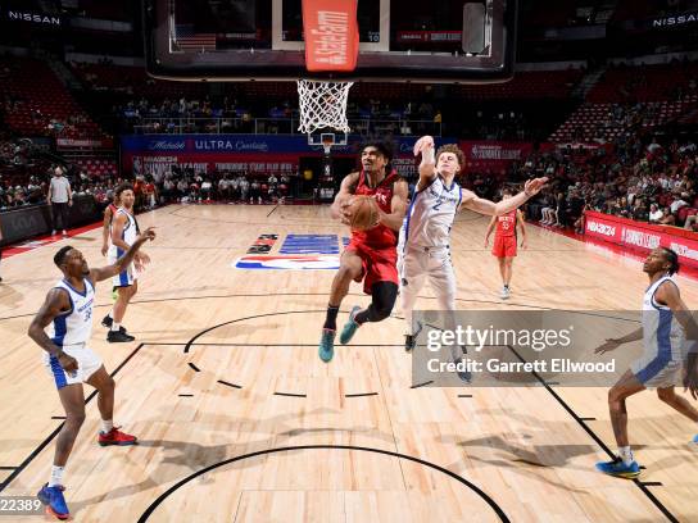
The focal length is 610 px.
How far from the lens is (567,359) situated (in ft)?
23.0

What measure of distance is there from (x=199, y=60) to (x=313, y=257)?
5688mm

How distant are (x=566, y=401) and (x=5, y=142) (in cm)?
2308

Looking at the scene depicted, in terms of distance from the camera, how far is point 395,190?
4.64 metres

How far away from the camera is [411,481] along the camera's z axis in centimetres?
418

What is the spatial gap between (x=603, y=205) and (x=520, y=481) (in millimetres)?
15463

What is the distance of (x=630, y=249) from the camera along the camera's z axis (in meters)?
15.0

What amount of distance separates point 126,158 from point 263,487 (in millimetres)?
25024

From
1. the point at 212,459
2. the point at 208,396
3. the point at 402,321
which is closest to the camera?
the point at 212,459

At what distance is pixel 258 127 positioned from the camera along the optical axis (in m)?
26.2

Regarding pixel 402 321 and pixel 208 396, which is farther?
pixel 402 321

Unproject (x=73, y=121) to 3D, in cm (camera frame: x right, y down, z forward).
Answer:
(-1227, -626, 2705)

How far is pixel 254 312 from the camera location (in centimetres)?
873

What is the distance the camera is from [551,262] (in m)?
13.2

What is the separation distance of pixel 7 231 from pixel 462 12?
11254 millimetres

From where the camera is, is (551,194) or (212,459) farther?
(551,194)

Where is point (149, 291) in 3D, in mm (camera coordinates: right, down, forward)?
(-3288, 497, 10014)

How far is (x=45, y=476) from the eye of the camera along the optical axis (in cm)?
416

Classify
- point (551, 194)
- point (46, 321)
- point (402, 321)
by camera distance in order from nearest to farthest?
1. point (46, 321)
2. point (402, 321)
3. point (551, 194)

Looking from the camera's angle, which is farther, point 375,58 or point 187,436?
point 375,58

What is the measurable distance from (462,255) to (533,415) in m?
9.02

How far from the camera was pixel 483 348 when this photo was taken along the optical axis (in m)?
7.31

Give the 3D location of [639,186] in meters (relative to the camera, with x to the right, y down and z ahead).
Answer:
(8.56, -2.21, 18.09)
